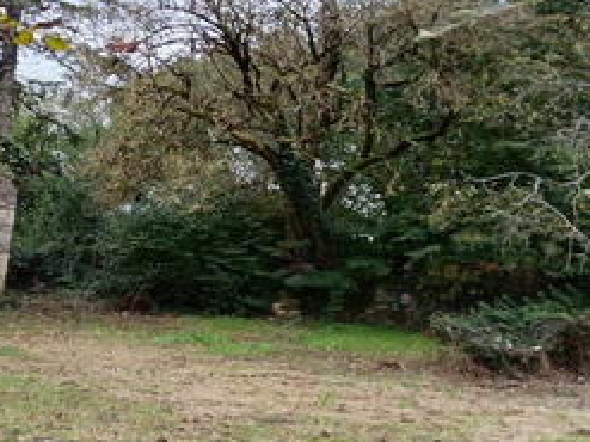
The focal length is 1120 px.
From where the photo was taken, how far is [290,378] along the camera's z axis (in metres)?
9.25

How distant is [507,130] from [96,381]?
7329mm

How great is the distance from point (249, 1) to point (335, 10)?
1000mm

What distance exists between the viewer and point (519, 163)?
14.2 m

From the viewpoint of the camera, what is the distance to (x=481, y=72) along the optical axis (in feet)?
43.6

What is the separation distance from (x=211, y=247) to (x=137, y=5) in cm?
356

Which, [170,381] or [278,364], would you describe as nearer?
[170,381]

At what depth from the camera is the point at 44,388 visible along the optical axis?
7779 mm

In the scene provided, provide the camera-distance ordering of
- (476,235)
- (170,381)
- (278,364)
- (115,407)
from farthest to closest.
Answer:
(476,235)
(278,364)
(170,381)
(115,407)

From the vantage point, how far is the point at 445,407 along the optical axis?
26.6 ft

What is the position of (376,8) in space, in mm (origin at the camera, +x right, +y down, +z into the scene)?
(901, -2390, 12655)

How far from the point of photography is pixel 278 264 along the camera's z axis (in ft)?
50.6

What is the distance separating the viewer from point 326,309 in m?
14.8

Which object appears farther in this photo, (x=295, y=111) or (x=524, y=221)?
(x=295, y=111)

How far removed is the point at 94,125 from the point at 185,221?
2438 mm

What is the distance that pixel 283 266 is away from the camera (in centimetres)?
1536

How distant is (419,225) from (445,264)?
0.61 metres

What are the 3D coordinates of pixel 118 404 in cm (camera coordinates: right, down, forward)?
(-116, 121, 730)

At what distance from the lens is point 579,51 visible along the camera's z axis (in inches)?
455

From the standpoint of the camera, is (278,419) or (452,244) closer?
(278,419)

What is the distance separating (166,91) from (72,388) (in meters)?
6.31

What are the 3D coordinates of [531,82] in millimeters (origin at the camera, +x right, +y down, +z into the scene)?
(2495, -1474, 12102)

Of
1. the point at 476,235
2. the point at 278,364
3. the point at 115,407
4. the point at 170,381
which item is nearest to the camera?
the point at 115,407
